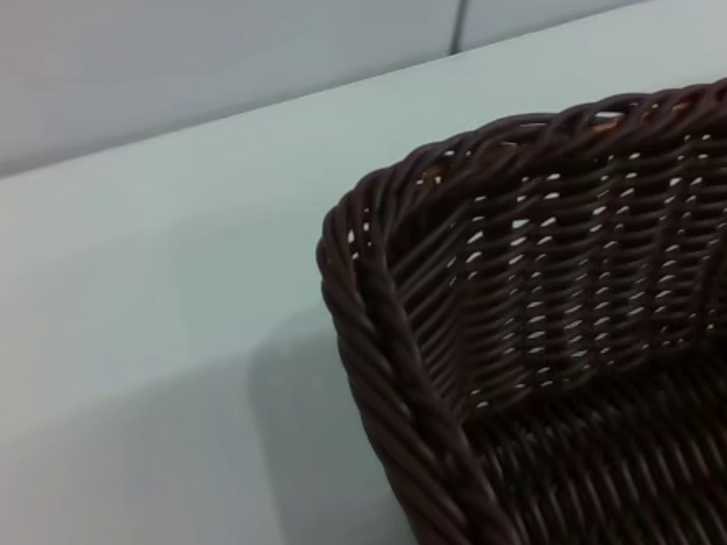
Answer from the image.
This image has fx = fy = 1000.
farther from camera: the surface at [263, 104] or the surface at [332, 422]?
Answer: The surface at [263, 104].
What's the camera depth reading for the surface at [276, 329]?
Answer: 16.5 inches.
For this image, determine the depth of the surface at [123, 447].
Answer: 14.9 inches.
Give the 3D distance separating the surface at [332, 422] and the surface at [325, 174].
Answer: 5.6 inches.
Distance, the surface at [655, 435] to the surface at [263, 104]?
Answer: 10.1 inches.
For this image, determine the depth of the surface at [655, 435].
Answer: 15.2 inches.
